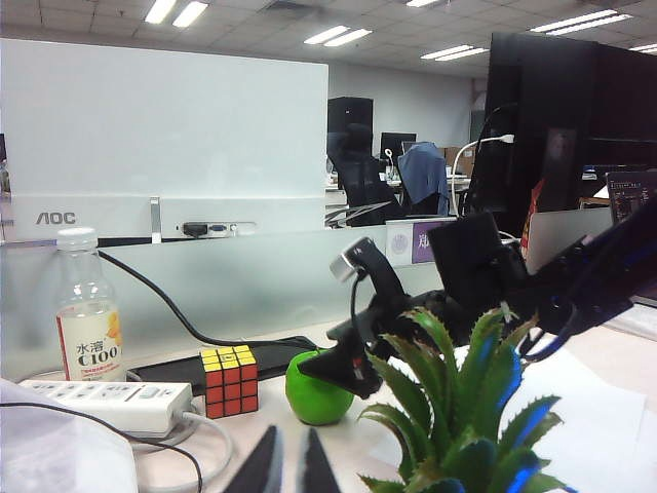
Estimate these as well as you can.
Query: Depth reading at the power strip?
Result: About 46.0 cm
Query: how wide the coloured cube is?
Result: About 5.5 cm
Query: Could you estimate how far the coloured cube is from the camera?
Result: About 51.3 cm
